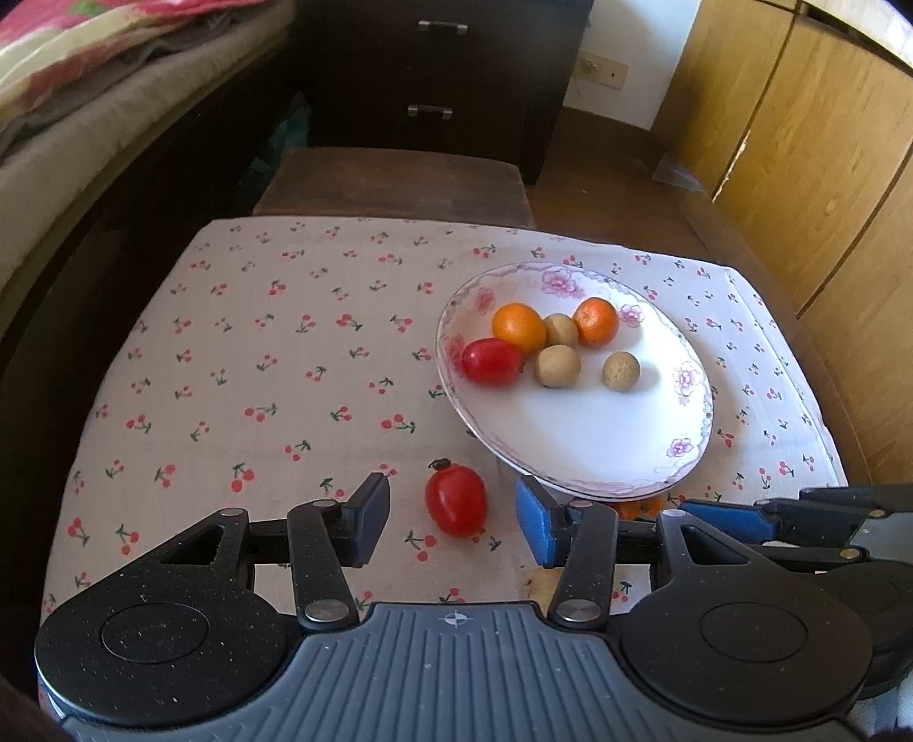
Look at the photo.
<question>Grasp planning: width of the red tomato?
a. 3.2 cm b. 5.2 cm c. 2.0 cm</question>
<answer>a</answer>
<question>Tell me the distance from the viewpoint to the red tomato.
a. 19.7 cm b. 6.6 cm c. 11.4 cm</question>
<answer>a</answer>
<question>What distance is the cloth-covered worktop from the camera at?
a. 14.1 cm b. 24.7 cm</question>
<answer>b</answer>
